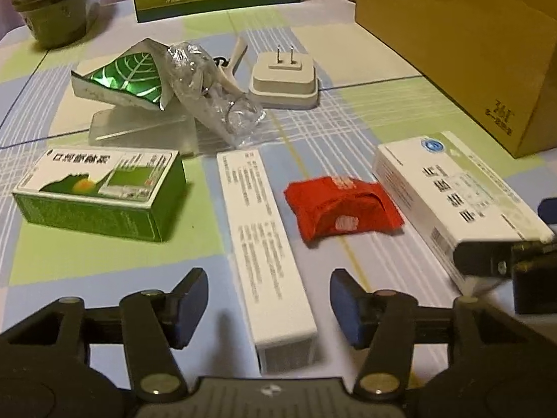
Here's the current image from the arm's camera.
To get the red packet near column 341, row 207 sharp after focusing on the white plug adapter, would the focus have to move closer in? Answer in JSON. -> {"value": "yes"}
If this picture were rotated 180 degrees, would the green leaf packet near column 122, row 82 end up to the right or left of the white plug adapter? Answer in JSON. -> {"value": "right"}
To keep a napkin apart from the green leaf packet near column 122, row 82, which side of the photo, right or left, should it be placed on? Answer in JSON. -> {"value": "right"}
